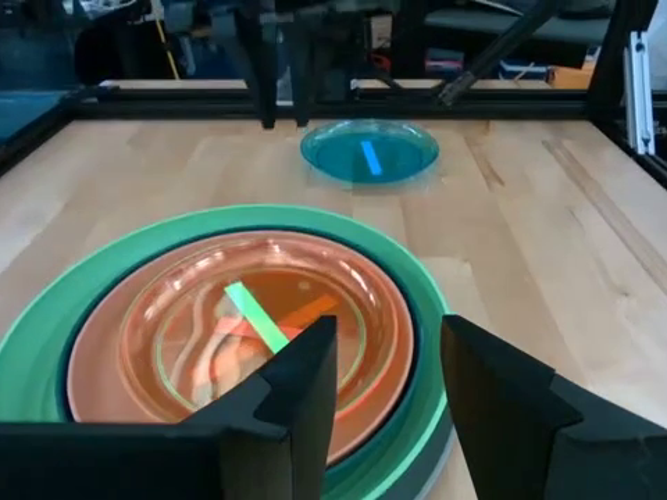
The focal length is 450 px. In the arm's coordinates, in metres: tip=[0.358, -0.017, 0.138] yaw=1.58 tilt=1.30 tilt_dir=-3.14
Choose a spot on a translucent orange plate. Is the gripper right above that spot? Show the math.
Translucent orange plate: at (182, 331)
Where the gripper would land: below the picture
Offset right in the picture ~ -0.107 m
Offset up in the picture ~ 0.116 m
Picture right, in the arm's axes = (cos(yaw), sin(yaw)) = (cos(1.58), sin(1.58)) = (-0.009, 1.000)
Picture up, in the arm's axes = (-sin(yaw), cos(yaw)) = (-1.000, -0.009)
Move = offset right * picture right + offset up * picture up = -0.107 * (-0.009, 1.000) + 0.116 * (-1.000, -0.009) = (-0.115, -0.108) m
Target = tip + move = (0.358, -0.017) + (-0.115, -0.108) = (0.243, -0.125) m
Distance to move = sqrt((-0.115)**2 + (-0.108)**2) = 0.158 m
Lined up (within 0.02 m)? 0.158 >= 0.02, so no
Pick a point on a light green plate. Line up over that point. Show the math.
Light green plate: at (15, 400)
Where the gripper would land: below the picture
Offset right in the picture ~ -0.170 m
Offset up in the picture ~ 0.059 m
Picture right, in the arm's axes = (cos(yaw), sin(yaw)) = (cos(1.58), sin(1.58)) = (-0.009, 1.000)
Picture up, in the arm's axes = (-sin(yaw), cos(yaw)) = (-1.000, -0.009)
Move = offset right * picture right + offset up * picture up = -0.170 * (-0.009, 1.000) + 0.059 * (-1.000, -0.009) = (-0.057, -0.171) m
Target = tip + move = (0.358, -0.017) + (-0.057, -0.171) = (0.301, -0.188) m
Distance to move = sqrt((-0.057)**2 + (-0.171)**2) = 0.180 m
Lined up before moving (within 0.02 m)? 0.180 >= 0.02, so no
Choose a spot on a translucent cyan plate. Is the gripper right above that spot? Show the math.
Translucent cyan plate: at (367, 152)
Where the gripper would land: below the picture
Offset right in the picture ~ 0.017 m
Offset up in the picture ~ 0.409 m
Picture right, in the arm's axes = (cos(yaw), sin(yaw)) = (cos(1.58), sin(1.58)) = (-0.009, 1.000)
Picture up, in the arm's axes = (-sin(yaw), cos(yaw)) = (-1.000, -0.009)
Move = offset right * picture right + offset up * picture up = 0.017 * (-0.009, 1.000) + 0.409 * (-1.000, -0.009) = (-0.409, 0.013) m
Target = tip + move = (0.358, -0.017) + (-0.409, 0.013) = (-0.051, -0.004) m
Distance to move = sqrt((-0.409)**2 + 0.013**2) = 0.409 m
Lined up (within 0.02 m)? 0.409 >= 0.02, so no
